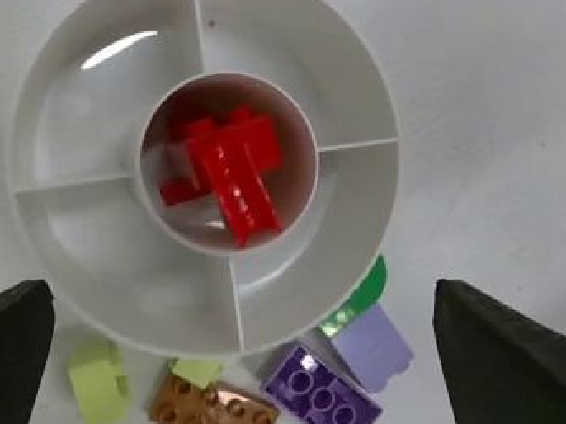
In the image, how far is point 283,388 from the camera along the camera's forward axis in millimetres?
332

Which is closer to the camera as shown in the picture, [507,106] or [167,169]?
[167,169]

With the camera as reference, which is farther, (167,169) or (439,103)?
(439,103)

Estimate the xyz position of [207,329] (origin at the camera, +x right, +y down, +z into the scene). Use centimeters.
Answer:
(-3.2, 5.0, 27.2)

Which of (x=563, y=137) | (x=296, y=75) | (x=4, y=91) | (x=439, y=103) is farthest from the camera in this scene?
(x=563, y=137)

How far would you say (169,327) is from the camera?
26.0 centimetres

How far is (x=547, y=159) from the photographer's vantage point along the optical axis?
1.264ft

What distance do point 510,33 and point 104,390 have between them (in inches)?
11.46

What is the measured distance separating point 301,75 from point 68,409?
8.18 inches

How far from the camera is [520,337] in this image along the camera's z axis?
0.345 ft

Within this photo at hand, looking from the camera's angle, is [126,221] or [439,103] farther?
[439,103]

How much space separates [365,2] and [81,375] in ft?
0.779

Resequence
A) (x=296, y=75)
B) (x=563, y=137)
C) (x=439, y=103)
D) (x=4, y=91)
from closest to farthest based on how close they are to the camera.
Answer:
(x=4, y=91), (x=296, y=75), (x=439, y=103), (x=563, y=137)

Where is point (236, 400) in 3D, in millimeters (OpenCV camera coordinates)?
(-24, 98, 335)

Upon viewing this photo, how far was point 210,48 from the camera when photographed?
0.313 metres

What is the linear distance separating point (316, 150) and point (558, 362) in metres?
0.138

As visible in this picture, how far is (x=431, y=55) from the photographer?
360mm

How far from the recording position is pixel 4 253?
30.7 cm

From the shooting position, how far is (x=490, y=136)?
374mm

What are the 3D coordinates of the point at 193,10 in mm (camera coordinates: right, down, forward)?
(-32, -72, 232)

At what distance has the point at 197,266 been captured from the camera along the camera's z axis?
32.3cm

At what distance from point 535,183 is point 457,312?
0.910 ft

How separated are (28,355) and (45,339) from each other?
12 millimetres
